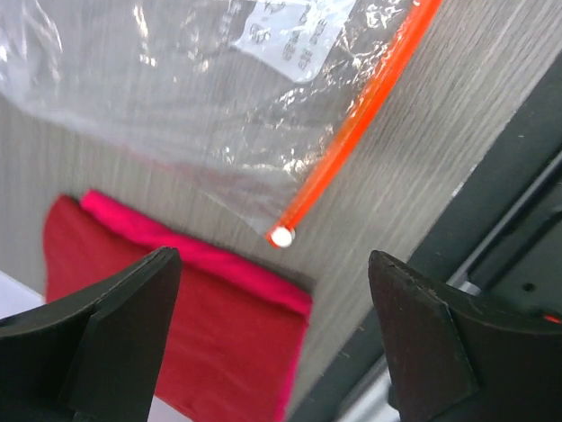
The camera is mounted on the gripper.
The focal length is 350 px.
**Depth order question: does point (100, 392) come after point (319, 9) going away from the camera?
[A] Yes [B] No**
[B]

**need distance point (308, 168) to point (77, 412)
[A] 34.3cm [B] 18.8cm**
[B]

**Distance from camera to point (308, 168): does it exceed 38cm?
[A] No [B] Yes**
[A]

